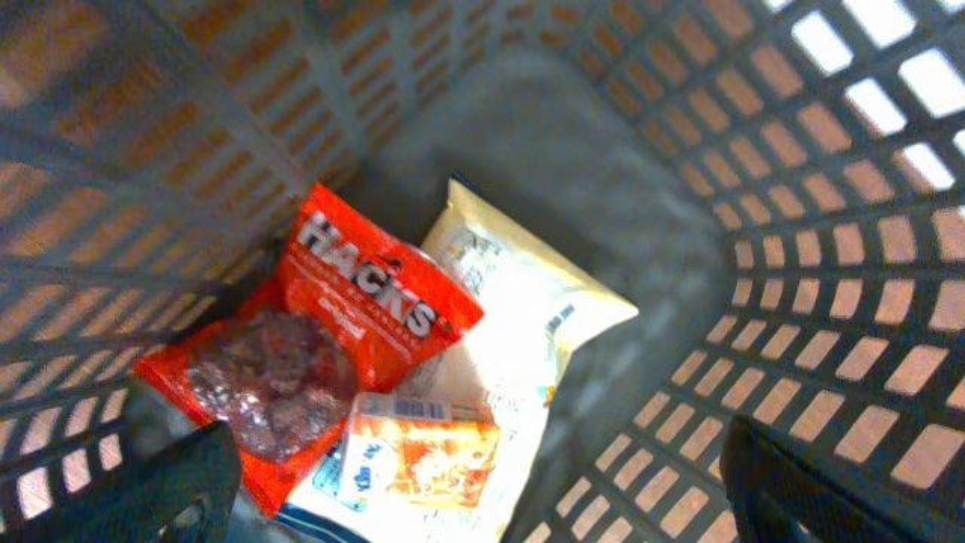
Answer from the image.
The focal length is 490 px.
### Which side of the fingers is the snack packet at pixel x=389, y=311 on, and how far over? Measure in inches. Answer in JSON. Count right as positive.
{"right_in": -2.0}

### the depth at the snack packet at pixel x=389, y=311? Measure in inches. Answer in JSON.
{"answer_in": 10.4}

